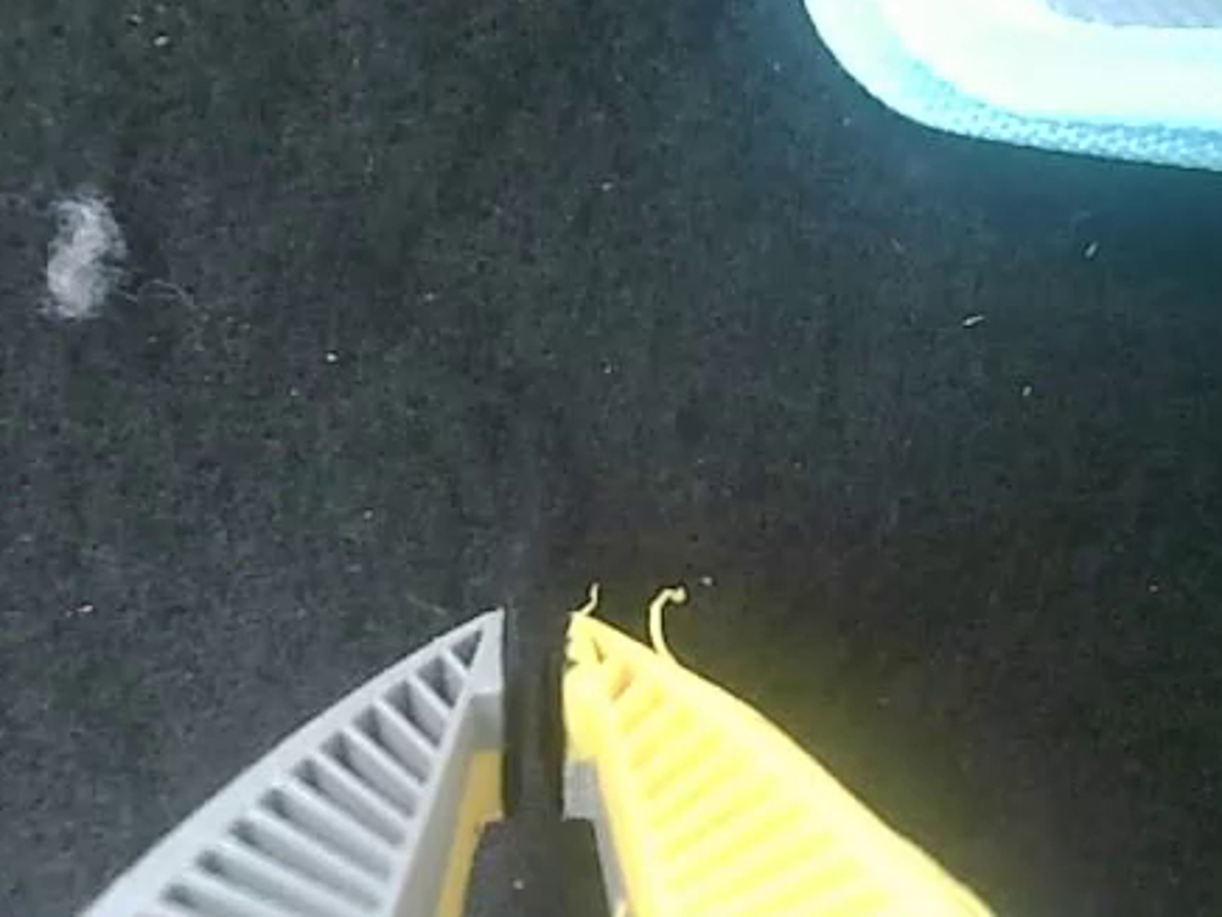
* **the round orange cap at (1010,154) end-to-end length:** No round orange cap in view.
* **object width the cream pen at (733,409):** Not in the image.
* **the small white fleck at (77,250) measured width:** 0.5 inches.
